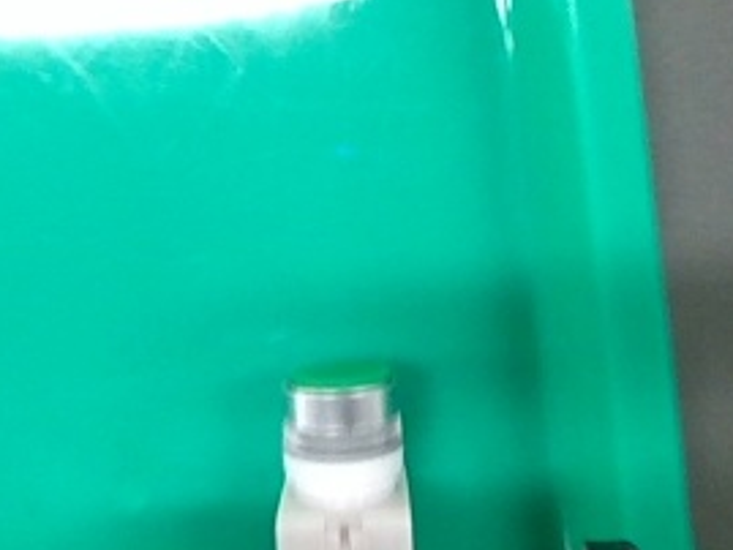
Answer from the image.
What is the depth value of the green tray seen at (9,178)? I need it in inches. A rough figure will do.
I'd say 10 in.
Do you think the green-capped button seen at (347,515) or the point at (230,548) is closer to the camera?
The green-capped button seen at (347,515).
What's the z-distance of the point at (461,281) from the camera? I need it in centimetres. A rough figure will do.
27 cm from the camera.
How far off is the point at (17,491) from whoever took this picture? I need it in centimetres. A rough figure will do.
Roughly 28 cm.
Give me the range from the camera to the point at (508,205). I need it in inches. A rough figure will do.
It's about 10 in away.
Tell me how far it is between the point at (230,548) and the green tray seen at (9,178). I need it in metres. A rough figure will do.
Close to 0.11 m.
